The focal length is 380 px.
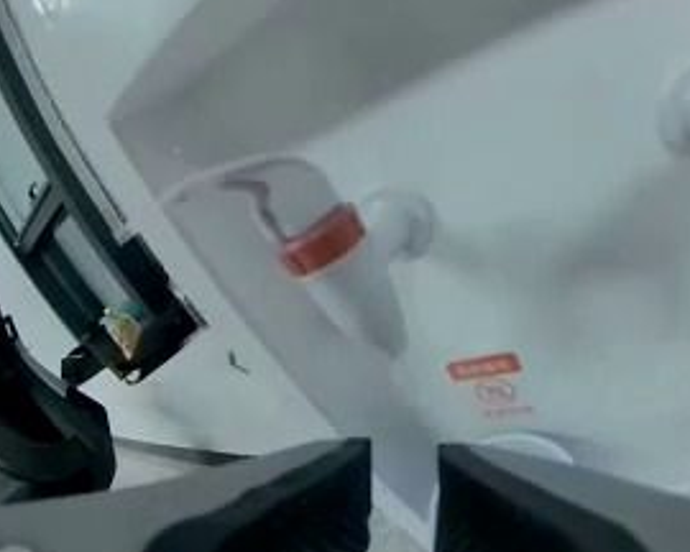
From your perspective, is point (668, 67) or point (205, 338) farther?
point (205, 338)

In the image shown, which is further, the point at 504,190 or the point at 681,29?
the point at 504,190

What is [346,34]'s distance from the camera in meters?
0.104

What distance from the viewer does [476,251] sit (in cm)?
13.6

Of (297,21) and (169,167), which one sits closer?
(297,21)

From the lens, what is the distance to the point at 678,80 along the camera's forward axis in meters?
0.076

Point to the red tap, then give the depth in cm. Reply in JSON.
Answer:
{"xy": [323, 238], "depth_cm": 9.8}

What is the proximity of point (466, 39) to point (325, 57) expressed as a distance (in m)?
0.044

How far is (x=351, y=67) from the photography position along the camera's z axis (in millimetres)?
113

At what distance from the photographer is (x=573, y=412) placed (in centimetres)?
15.7

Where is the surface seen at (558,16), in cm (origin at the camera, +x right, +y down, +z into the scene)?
(5.6, -7.0, 8.2)

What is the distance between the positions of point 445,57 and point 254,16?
0.057 m

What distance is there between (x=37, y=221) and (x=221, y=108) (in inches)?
74.73

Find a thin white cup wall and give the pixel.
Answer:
[530,448]

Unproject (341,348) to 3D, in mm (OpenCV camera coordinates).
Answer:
(-2, 34, 180)

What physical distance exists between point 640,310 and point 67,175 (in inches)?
61.12

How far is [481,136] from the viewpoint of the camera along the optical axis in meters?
0.111

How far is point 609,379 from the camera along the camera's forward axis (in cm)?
14.0

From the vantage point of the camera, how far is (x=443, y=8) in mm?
91
